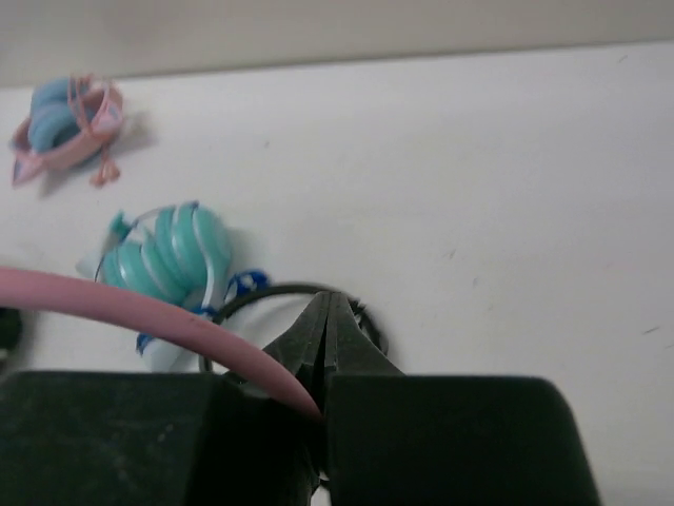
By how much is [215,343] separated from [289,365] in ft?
0.065

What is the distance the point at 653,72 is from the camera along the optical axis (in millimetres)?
478

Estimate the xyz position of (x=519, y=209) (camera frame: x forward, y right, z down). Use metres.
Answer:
(0.426, 0.179, -0.042)

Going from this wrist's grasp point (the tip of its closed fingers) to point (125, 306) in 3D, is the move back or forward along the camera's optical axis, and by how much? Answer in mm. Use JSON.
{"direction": "back", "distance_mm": 89}

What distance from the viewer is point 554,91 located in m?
0.491

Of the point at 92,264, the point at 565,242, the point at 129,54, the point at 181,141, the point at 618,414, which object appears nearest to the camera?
the point at 618,414

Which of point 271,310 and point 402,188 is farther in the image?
point 402,188

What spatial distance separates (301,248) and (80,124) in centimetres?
34.7

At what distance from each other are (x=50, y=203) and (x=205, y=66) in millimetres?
296

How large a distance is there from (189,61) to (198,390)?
2.285ft

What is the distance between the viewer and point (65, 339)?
452mm

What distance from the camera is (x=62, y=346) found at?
0.450 metres

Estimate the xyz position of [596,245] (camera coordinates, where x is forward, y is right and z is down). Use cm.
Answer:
(39.3, 24.0, -0.5)

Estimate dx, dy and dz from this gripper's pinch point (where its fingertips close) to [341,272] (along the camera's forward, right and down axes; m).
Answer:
(0.281, 0.001, 0.004)

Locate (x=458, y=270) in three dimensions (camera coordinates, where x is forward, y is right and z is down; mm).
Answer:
(408, 111, 20)

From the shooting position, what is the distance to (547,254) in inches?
15.69

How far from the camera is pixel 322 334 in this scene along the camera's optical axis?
10.2 cm

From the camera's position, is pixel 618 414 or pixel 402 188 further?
pixel 402 188

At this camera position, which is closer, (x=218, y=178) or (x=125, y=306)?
(x=125, y=306)

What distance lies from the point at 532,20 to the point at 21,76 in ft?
2.611

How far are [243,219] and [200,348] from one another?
0.433m

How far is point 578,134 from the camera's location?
0.457 metres

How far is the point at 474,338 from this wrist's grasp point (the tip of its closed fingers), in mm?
263

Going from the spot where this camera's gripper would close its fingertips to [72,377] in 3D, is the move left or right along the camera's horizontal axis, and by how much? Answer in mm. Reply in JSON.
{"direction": "left", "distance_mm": 17}

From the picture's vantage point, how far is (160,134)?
1.914ft

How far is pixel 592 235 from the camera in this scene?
39.9cm

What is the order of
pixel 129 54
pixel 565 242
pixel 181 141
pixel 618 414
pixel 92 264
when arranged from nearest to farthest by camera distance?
pixel 618 414 → pixel 565 242 → pixel 92 264 → pixel 181 141 → pixel 129 54
